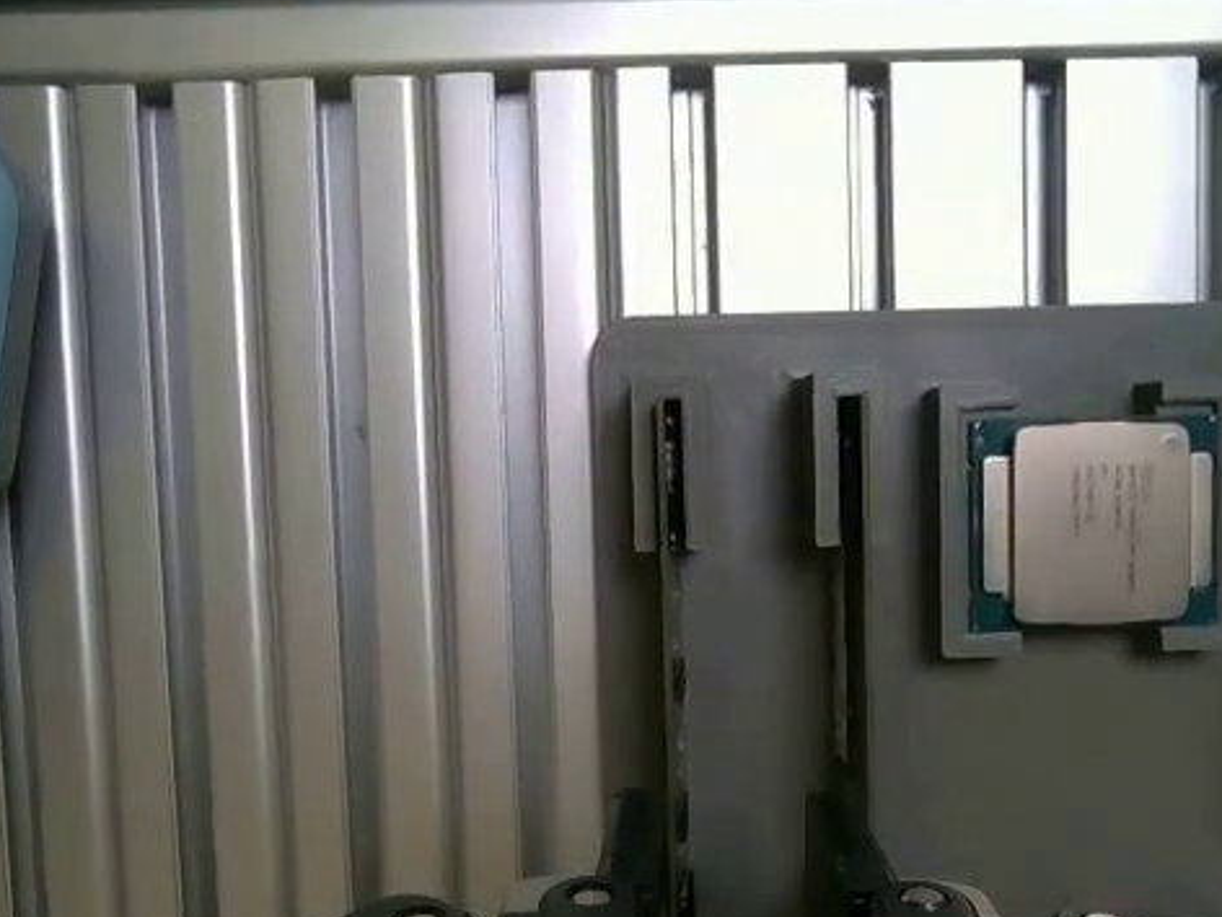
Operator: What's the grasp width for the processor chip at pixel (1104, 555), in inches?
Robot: Approximately 1.5 in.
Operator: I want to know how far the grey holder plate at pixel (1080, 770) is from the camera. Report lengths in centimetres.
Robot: Close to 23.1 cm.
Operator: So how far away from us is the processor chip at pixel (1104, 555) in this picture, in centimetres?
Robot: Approximately 21.4 cm.
